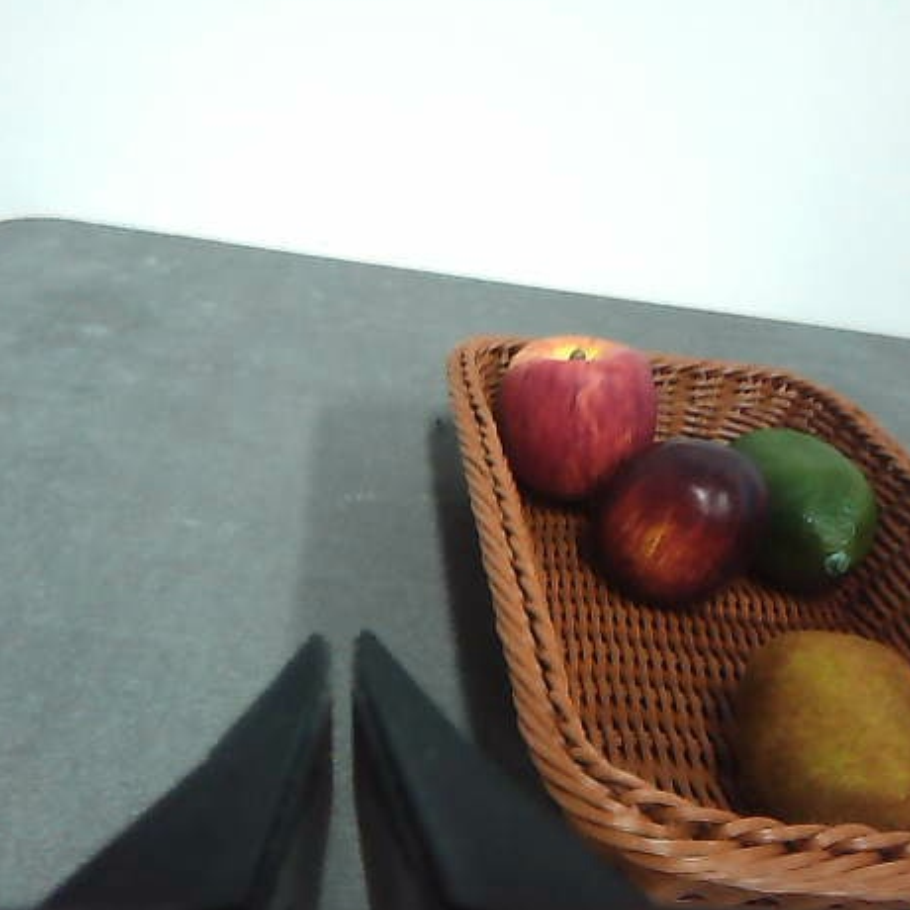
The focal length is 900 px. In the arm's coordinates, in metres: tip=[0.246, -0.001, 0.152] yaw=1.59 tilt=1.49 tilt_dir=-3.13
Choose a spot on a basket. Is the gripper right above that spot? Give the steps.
Basket: at (527, 622)
Spot straight below the gripper: below the picture
Gap right in the picture ≈ 0.061 m
Gap up in the picture ≈ 0.113 m
Picture right, in the arm's axes = (cos(yaw), sin(yaw)) = (cos(1.59), sin(1.59)) = (-0.019, 1.000)
Picture up, in the arm's axes = (-sin(yaw), cos(yaw)) = (-1.000, -0.019)
Move = gap right × picture right + gap up × picture up = 0.061 × (-0.019, 1.000) + 0.113 × (-1.000, -0.019) = (-0.114, 0.059) m
Goal = tip + move = (0.246, -0.001) + (-0.114, 0.059) = (0.132, 0.058) m
Distance to move = √((-0.114)² + 0.059²) = 0.128 m
Lined up (within 0.02 m)? 0.128 ≥ 0.02, so no
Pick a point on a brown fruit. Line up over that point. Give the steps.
Brown fruit: at (843, 730)
Spot straight below the gripper: below the picture
Gap right in the picture ≈ 0.149 m
Gap up in the picture ≈ 0.094 m
Picture right, in the arm's axes = (cos(yaw), sin(yaw)) = (cos(1.59), sin(1.59)) = (-0.019, 1.000)
Picture up, in the arm's axes = (-sin(yaw), cos(yaw)) = (-1.000, -0.019)
Move = gap right × picture right + gap up × picture up = 0.149 × (-0.019, 1.000) + 0.094 × (-1.000, -0.019) = (-0.097, 0.147) m
Goal = tip + move = (0.246, -0.001) + (-0.097, 0.147) = (0.149, 0.146) m
Distance to move = √((-0.097)² + 0.147²) = 0.176 m
Lined up before moving (within 0.02 m)? 0.176 ≥ 0.02, so no
